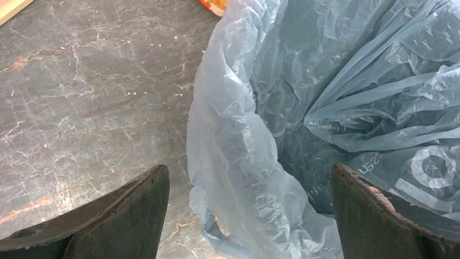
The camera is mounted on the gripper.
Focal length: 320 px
> side-to-side offset of the trash bag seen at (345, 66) from fingertips
1: left 9.8 centimeters
2: right 9.8 centimeters
2: right 9.8 centimeters
> Approach-axis distance from fingertips to the trash bag, please.
1: 17.8 centimeters
2: 33.8 centimeters
3: 64.1 centimeters
4: 9.4 centimeters
1: 17.8 centimeters
